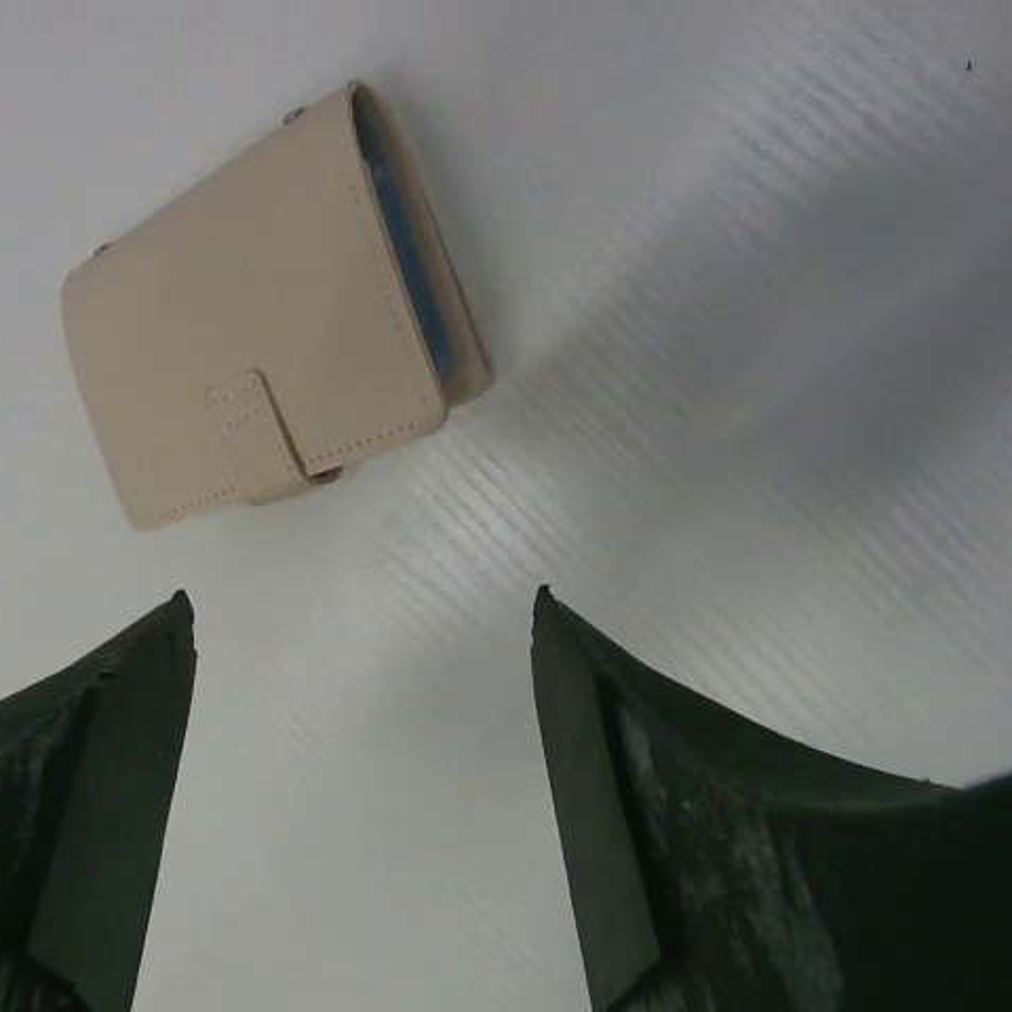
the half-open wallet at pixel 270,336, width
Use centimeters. approximately 7.7 centimeters
